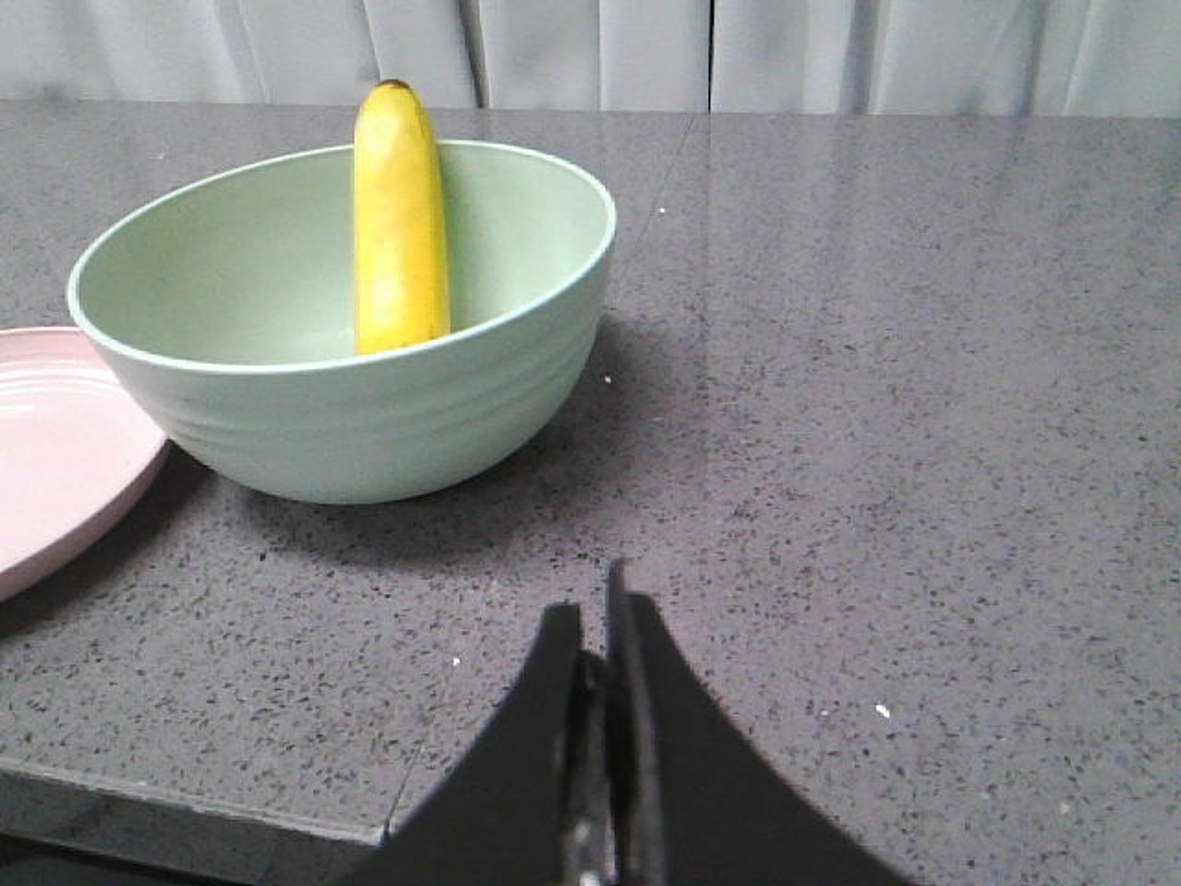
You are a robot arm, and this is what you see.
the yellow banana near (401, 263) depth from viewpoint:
14.9 inches
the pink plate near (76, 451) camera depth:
15.5 inches
